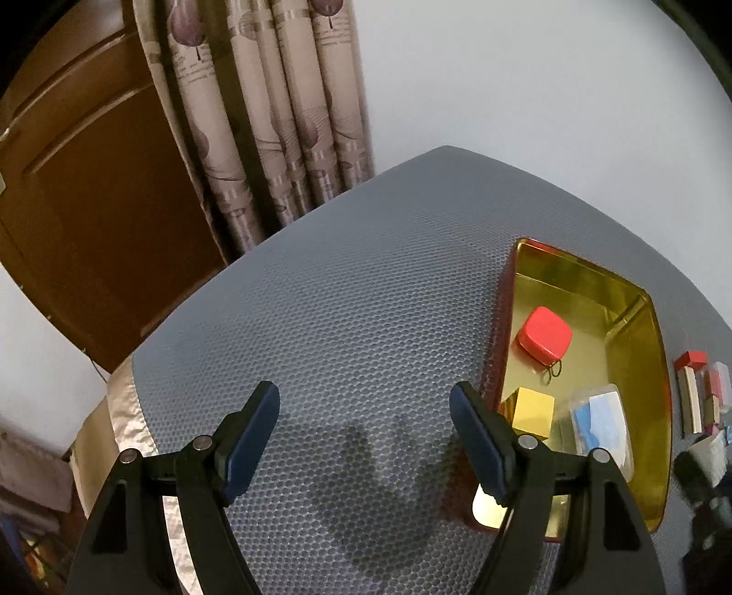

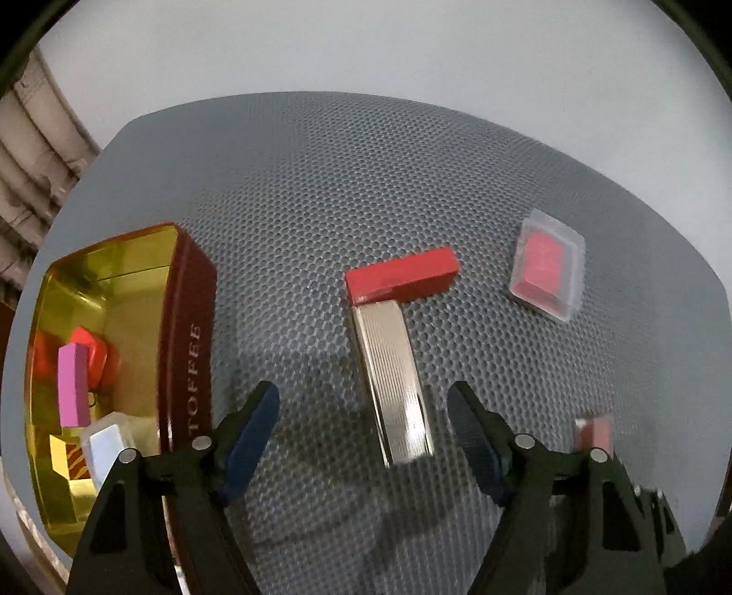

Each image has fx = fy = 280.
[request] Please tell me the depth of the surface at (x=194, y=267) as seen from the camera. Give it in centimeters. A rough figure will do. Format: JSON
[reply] {"answer_cm": 13}
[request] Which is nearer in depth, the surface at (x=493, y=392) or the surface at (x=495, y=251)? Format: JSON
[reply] {"answer": "surface at (x=493, y=392)"}
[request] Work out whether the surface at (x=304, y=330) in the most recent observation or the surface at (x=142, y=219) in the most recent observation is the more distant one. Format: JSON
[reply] {"answer": "surface at (x=142, y=219) in the most recent observation"}
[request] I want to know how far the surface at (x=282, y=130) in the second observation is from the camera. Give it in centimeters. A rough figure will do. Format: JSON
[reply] {"answer_cm": 23}
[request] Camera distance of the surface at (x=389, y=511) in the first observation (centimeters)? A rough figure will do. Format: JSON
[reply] {"answer_cm": 14}
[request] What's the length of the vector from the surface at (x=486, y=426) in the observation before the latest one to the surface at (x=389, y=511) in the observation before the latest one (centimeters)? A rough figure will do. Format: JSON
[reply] {"answer_cm": 11}
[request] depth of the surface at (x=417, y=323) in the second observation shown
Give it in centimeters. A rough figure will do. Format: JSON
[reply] {"answer_cm": 16}
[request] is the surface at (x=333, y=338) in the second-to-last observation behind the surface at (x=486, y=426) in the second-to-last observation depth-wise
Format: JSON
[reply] {"answer": true}
